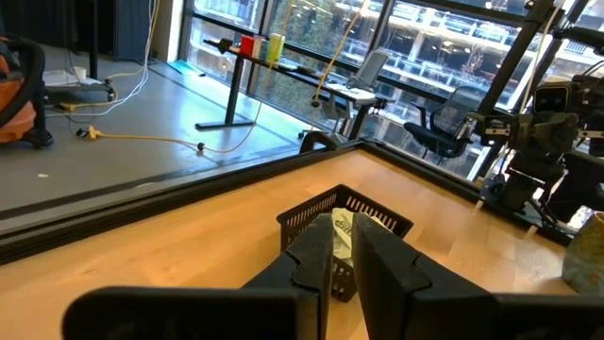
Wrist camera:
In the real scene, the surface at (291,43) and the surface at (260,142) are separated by 1.35 m, point to point.
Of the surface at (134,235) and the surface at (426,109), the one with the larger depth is the surface at (426,109).
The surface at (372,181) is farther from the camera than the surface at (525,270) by 0.15 m.
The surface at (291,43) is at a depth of 3.45 m.
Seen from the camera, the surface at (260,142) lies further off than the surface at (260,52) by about 0.54 m.
